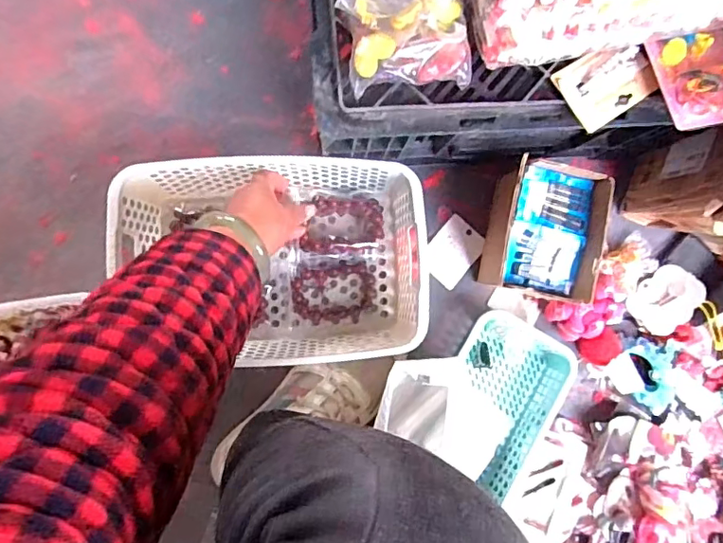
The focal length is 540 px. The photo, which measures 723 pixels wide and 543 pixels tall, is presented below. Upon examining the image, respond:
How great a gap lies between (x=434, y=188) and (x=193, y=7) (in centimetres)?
33.8

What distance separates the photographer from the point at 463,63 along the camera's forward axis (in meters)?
0.414

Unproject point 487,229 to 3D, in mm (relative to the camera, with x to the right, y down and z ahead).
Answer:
(152, -49, 629)

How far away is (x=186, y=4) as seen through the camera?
628 millimetres

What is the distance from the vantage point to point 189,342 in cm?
33.6

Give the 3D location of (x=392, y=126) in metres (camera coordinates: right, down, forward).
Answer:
(0.029, -0.123, 0.457)

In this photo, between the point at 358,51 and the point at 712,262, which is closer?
the point at 358,51

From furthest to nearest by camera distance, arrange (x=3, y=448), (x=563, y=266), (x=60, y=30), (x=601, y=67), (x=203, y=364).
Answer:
1. (x=60, y=30)
2. (x=563, y=266)
3. (x=601, y=67)
4. (x=203, y=364)
5. (x=3, y=448)

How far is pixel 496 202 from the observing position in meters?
0.623

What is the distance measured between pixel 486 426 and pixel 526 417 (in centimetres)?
4.9

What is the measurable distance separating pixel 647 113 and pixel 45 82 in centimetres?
61.5

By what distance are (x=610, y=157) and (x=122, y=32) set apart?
1.858 feet

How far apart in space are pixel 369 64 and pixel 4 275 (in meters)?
0.458

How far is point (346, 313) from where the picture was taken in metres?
0.624

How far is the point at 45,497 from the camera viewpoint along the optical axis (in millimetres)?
199

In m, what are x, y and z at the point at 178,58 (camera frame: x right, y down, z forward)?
(-0.199, -0.236, 0.622)

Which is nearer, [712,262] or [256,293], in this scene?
[256,293]

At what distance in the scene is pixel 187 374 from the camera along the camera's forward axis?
0.324 meters

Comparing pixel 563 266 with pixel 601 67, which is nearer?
pixel 601 67

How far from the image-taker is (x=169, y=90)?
0.615 m

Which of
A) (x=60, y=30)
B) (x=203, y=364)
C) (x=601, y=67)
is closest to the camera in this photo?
(x=203, y=364)

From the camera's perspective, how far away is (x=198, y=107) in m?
0.617

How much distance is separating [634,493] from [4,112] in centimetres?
82.7
